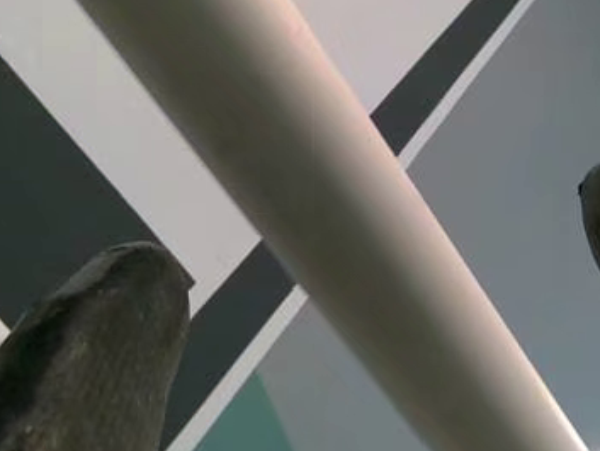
Give me the range from the camera to the spot at (170, 303).
The distance between the lens and the spot at (170, 303) is 0.091 m.
Give me the depth of the spot at (434, 227).
Seen from the camera, the spot at (434, 227) lies at a depth of 0.076 m.
Depth check: is the spot at (11, 439) in front of the spot at (165, 293) from the camera's point of view? (Y/N)
Y
From where this photo was taken, how far away is the spot at (106, 308)?
Relative to the camera, the spot at (106, 308) sits at a depth of 0.076 m.
What's the depth to the spot at (89, 441)?
The distance from the camera to the spot at (89, 441) is 0.067 m.
Could you estimate how far the spot at (45, 324) is from the camera?
The distance from the camera to the spot at (45, 324) comes out to 0.073 m.
how far is it the spot at (45, 324) to the spot at (106, 308)
A string stretched from the spot at (45, 324) to the spot at (106, 308) would measure 0.006 m.
